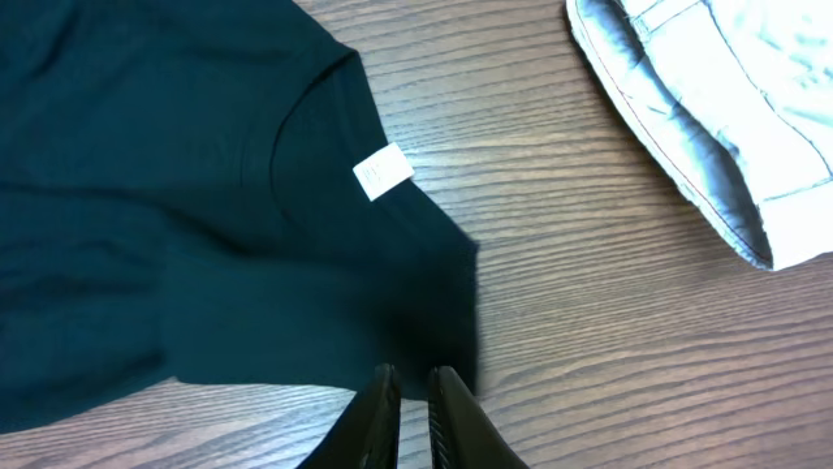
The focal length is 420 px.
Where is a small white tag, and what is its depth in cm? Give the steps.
Pixel: (383, 170)
Edges: (361, 184), (403, 158)
Size in the image = sqrt((403 - 361)^2 + (184 - 158)^2) = 49 px
Real size: about 3.5 cm
Distance from the camera = focal length * real size / size in the image = 420 * 3.5 / 49 = 30.0 cm
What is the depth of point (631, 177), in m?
0.312
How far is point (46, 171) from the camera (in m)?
0.278
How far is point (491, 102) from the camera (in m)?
0.309
